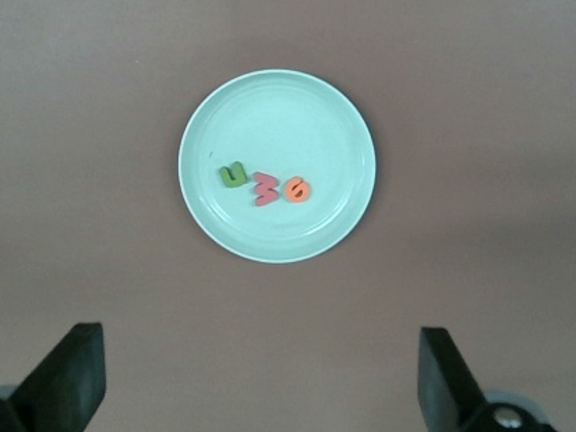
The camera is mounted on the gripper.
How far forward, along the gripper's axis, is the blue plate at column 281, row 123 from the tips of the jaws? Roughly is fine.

40 centimeters

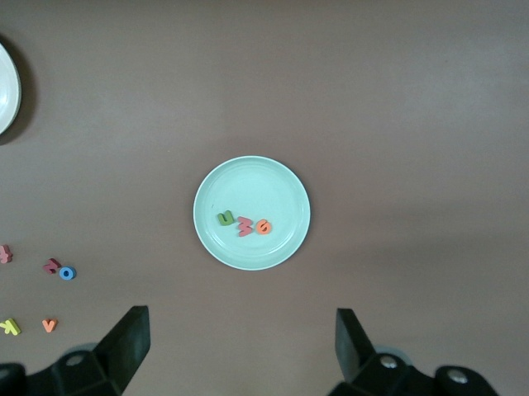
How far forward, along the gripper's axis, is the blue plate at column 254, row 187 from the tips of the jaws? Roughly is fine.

40 centimeters

